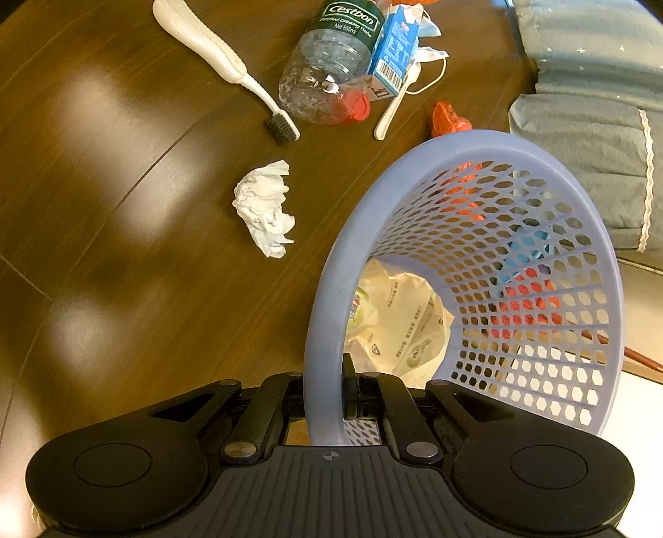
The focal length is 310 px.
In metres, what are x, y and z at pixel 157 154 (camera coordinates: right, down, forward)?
(-0.105, -0.081, 0.153)

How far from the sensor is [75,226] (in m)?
0.130

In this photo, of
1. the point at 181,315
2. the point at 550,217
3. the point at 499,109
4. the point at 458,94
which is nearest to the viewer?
the point at 550,217

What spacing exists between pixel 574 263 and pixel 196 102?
0.282m

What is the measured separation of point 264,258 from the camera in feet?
0.695

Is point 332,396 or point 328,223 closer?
point 332,396

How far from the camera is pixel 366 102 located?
24.0 cm

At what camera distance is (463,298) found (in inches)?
9.12

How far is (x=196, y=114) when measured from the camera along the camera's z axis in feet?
0.525

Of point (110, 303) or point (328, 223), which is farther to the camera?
point (328, 223)

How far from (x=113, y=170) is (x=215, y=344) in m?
0.137

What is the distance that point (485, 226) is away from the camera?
0.173 metres

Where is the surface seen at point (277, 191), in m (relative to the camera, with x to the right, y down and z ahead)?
(-0.034, -0.065, 0.202)

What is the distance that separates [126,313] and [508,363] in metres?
0.288

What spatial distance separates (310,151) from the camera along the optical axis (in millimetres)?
217

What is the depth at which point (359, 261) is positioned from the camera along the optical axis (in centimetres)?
8.7

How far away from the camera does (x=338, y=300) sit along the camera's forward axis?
8.6 cm

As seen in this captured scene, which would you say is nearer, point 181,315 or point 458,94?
point 181,315

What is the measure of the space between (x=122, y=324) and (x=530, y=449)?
20.7cm

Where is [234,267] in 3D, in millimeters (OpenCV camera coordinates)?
(-63, -12, 200)

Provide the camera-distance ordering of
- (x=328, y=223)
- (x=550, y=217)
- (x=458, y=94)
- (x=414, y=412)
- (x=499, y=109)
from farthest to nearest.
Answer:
(x=499, y=109) → (x=458, y=94) → (x=328, y=223) → (x=550, y=217) → (x=414, y=412)

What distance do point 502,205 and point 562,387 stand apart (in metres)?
0.150

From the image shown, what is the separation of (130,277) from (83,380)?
0.266 ft
